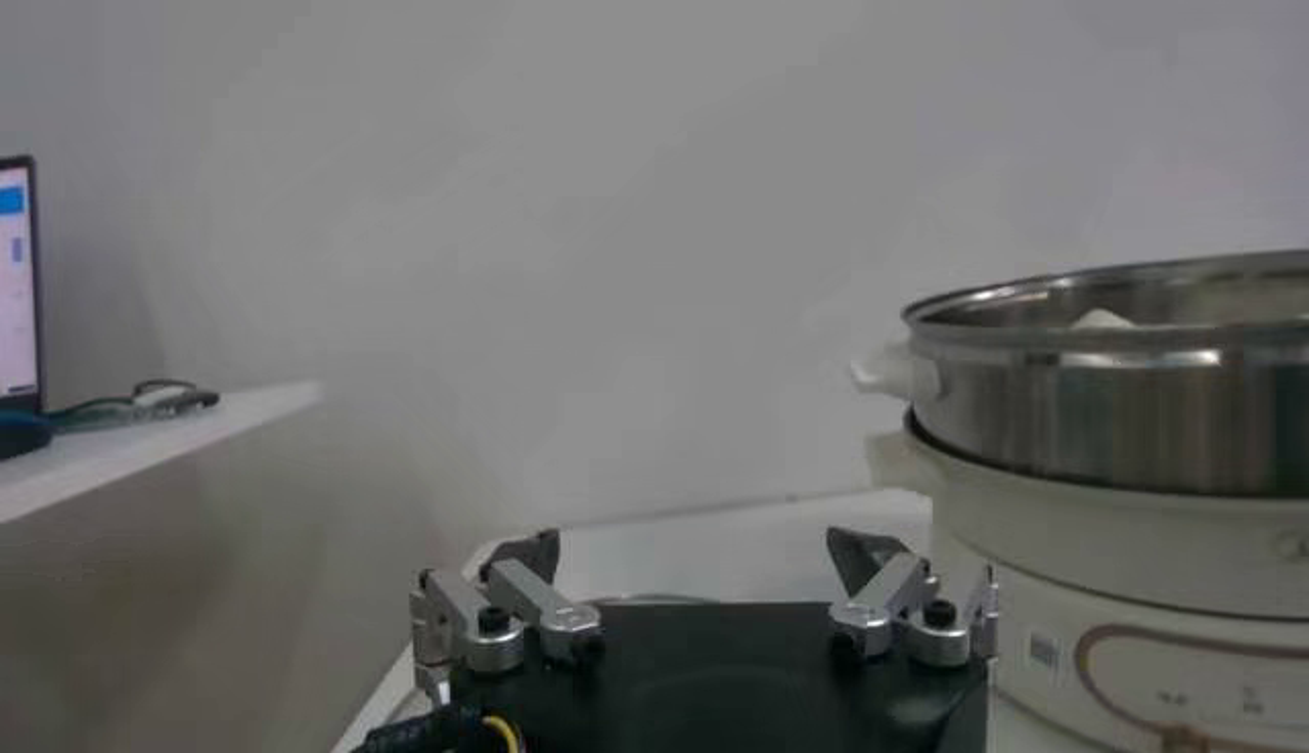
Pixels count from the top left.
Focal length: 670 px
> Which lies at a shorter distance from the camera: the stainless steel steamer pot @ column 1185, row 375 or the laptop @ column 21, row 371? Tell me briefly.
The stainless steel steamer pot.
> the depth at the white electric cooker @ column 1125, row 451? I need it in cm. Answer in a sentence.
It's about 28.2 centimeters away.
